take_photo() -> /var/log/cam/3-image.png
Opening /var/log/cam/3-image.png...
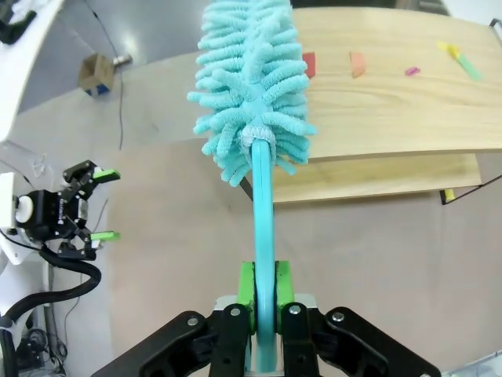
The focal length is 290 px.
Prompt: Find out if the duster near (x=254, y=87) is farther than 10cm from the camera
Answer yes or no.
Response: yes

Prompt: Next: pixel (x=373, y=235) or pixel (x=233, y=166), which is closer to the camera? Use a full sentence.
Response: Between pixel (x=373, y=235) and pixel (x=233, y=166), the lens is nearest to pixel (x=233, y=166).

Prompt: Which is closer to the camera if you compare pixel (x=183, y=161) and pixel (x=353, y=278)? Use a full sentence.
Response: Looking at pixel (x=183, y=161) and pixel (x=353, y=278), what sits nearer the lens is pixel (x=353, y=278).

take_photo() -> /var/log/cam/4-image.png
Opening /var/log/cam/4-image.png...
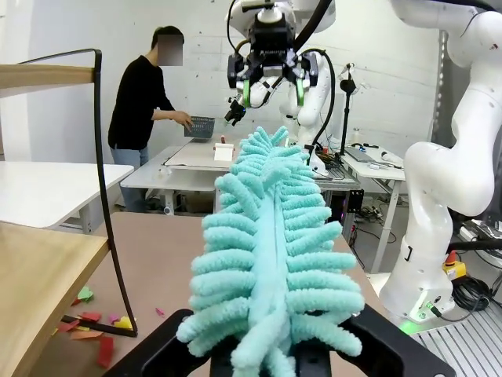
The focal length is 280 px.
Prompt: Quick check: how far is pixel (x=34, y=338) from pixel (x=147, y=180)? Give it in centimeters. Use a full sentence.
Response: Pixel (x=34, y=338) and pixel (x=147, y=180) sit about 167.9cm from each other.

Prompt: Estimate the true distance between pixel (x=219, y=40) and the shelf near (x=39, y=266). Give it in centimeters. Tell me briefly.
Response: Straight-line distance, pixel (x=219, y=40) to the shelf near (x=39, y=266): 311.8cm.

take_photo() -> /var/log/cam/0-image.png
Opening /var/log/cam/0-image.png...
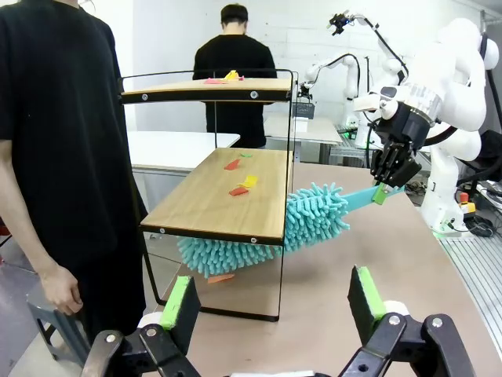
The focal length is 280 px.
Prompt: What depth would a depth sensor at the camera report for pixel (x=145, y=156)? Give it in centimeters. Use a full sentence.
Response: Seen from the camera, pixel (x=145, y=156) lies at a depth of 120.5cm.

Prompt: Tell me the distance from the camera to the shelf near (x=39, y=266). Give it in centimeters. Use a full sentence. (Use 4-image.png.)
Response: The shelf near (x=39, y=266) has a depth from the camera of 21.6cm.

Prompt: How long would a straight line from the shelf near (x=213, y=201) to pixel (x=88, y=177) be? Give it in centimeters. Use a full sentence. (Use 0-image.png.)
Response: The vector from the shelf near (x=213, y=201) to pixel (x=88, y=177) has a length of 29.6cm.

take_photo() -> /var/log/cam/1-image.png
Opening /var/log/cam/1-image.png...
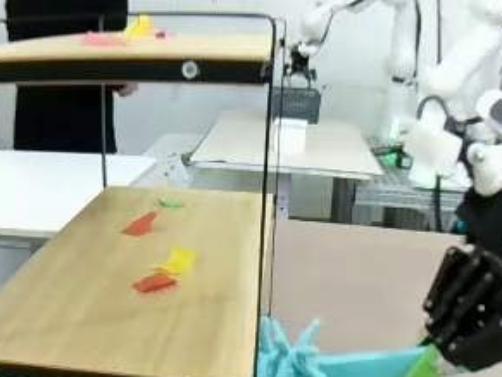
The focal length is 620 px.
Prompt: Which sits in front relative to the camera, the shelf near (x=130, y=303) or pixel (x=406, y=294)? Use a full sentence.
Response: Of the shelf near (x=130, y=303) and pixel (x=406, y=294), nearest the camera position is the shelf near (x=130, y=303).

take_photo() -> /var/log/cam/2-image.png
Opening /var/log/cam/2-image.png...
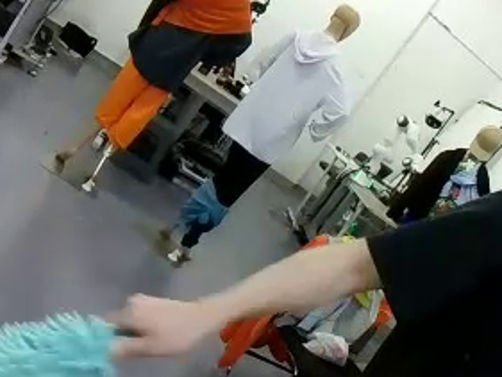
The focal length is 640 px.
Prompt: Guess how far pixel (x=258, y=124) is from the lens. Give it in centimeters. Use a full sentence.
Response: Pixel (x=258, y=124) sits 337.4cm from the camera.

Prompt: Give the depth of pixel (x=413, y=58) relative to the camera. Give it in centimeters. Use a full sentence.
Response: The depth at pixel (x=413, y=58) is 614.2cm.

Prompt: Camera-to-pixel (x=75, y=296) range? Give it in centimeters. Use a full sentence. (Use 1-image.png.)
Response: From the lens, pixel (x=75, y=296) is about 43.7cm away.

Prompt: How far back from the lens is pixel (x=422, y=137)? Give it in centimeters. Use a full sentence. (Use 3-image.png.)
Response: From the lens, pixel (x=422, y=137) is about 21.6cm away.

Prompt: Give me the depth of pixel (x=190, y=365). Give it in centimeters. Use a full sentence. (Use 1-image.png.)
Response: The image puts pixel (x=190, y=365) at a depth of 35.5cm.

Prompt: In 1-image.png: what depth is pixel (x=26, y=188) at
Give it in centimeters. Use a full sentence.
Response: The camera sees pixel (x=26, y=188) at a depth of 131.1cm.

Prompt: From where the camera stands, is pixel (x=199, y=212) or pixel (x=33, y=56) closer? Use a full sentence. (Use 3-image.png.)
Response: Looking at pixel (x=199, y=212) and pixel (x=33, y=56), the camera sits closer to pixel (x=199, y=212).

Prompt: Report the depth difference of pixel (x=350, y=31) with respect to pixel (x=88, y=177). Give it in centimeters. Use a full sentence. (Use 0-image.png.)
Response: The distance from the camera to pixel (x=350, y=31) exceeds that to pixel (x=88, y=177) by 239.1cm.

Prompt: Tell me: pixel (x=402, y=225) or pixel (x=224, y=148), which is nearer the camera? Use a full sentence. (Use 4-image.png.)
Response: In the comparison between pixel (x=402, y=225) and pixel (x=224, y=148), the closer to the camera is pixel (x=224, y=148).

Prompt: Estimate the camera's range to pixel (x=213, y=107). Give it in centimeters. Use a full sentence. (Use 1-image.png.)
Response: Pixel (x=213, y=107) sits 336.4cm from the camera.

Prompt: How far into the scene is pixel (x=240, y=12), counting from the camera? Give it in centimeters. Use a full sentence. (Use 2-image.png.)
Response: The z-distance from the camera to pixel (x=240, y=12) is 346.1cm.

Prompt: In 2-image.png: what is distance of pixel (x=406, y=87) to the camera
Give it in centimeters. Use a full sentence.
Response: The z-distance from the camera to pixel (x=406, y=87) is 619.8cm.

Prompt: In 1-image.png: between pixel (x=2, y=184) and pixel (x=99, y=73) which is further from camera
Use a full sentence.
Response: Of pixel (x=2, y=184) and pixel (x=99, y=73), the one sitting further away is pixel (x=2, y=184).

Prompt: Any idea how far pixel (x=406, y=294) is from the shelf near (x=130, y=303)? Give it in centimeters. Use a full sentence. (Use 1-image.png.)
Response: The Euclidean distance from pixel (x=406, y=294) to the shelf near (x=130, y=303) measures 52.8cm.

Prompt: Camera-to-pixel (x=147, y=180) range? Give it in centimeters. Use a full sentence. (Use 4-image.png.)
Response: By my estimate, pixel (x=147, y=180) is 171.5cm from the camera.

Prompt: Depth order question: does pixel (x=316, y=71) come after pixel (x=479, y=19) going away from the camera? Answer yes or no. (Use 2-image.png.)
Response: no

